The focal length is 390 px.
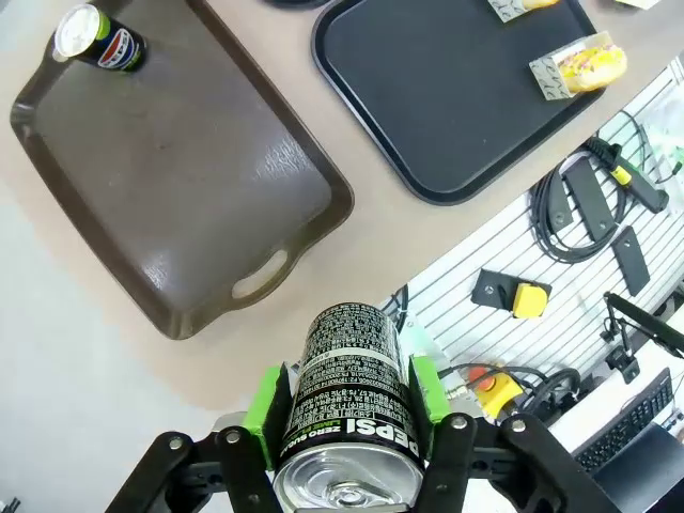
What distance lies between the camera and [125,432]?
0.53m

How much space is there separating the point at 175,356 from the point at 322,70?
0.40 meters

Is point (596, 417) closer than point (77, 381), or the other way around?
point (77, 381)

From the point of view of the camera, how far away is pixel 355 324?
0.17 m

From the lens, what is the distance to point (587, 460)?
28.16 inches

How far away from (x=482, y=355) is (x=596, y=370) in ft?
1.07

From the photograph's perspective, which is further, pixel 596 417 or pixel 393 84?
pixel 596 417

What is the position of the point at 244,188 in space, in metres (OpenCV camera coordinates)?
(-0.108, -0.081, 0.414)

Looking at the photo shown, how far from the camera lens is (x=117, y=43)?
0.931 feet

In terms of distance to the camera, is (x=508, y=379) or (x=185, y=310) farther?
(x=508, y=379)

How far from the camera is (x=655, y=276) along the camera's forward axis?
26.28 inches

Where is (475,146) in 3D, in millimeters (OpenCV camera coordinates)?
(154, -132, 416)

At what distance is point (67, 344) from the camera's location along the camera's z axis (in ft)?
1.52

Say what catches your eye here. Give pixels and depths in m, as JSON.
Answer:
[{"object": "upright black Pepsi can", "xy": [344, 374], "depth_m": 0.134}]

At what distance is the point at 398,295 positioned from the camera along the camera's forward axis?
61.3cm

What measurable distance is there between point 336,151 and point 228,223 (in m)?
0.15

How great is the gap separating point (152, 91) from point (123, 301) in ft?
0.87

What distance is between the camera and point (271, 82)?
38.2 cm
